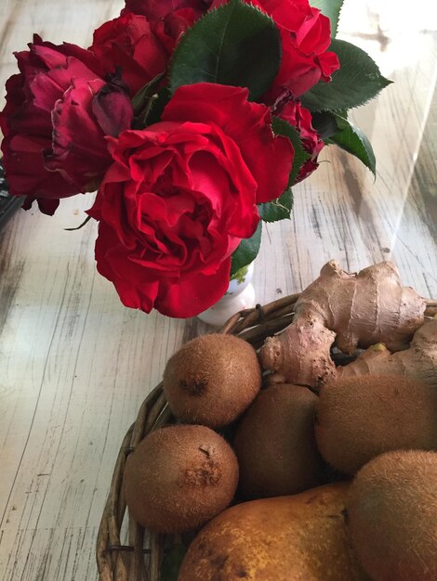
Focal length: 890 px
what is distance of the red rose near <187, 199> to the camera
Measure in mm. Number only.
371
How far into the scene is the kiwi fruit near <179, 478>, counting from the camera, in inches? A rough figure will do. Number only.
16
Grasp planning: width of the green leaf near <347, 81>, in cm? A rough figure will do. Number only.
4
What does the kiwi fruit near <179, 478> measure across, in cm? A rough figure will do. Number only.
5
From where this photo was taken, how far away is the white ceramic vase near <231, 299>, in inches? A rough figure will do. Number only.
21
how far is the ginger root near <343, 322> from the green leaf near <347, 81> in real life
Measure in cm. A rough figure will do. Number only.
12
